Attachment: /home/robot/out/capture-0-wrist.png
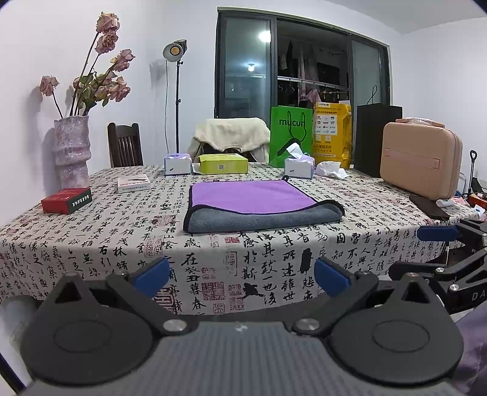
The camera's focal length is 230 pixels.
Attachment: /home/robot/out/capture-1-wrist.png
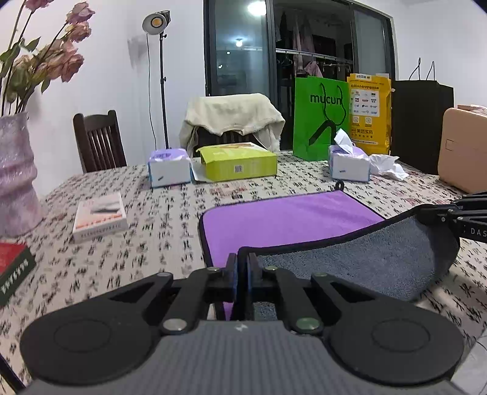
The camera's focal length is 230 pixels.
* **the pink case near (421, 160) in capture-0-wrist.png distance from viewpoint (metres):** 0.550
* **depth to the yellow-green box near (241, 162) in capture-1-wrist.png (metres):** 0.521
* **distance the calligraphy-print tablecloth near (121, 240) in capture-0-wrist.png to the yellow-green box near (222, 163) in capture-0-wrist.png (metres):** 0.536
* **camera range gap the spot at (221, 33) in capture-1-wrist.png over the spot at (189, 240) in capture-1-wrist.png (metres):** 1.425
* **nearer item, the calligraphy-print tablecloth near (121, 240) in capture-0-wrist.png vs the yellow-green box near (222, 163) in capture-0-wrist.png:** calligraphy-print tablecloth
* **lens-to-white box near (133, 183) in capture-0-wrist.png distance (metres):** 0.596
